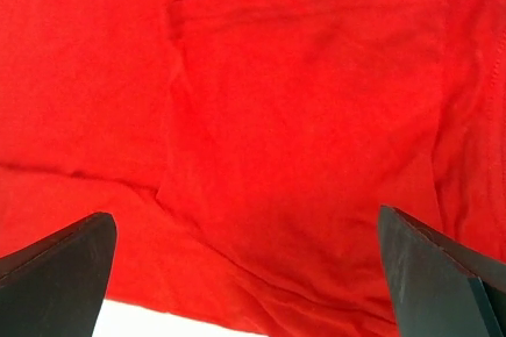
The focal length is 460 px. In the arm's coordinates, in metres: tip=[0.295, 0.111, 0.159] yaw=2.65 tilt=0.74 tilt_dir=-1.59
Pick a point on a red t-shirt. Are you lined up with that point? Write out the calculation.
Red t-shirt: at (234, 64)
Where the gripper would land if lowered straight down: (339, 145)
Gap right in the image ≈ -0.064 m
Gap up in the image ≈ 0.046 m
Image right, in the arm's axes = (cos(yaw), sin(yaw)) = (cos(2.65), sin(2.65)) = (-0.882, 0.472)
Image up, in the arm's axes = (-sin(yaw), cos(yaw)) = (-0.472, -0.882)
Move = gap right × image right + gap up × image up = -0.064 × (-0.882, 0.472) + 0.046 × (-0.472, -0.882) = (0.035, -0.071) m
Goal = tip + move = (0.295, 0.111) + (0.035, -0.071) = (0.330, 0.040) m
Length of the move = √(0.035² + (-0.071)²) = 0.079 m
Lined up (within 0.02 m)? 0.079 ≥ 0.02, so no
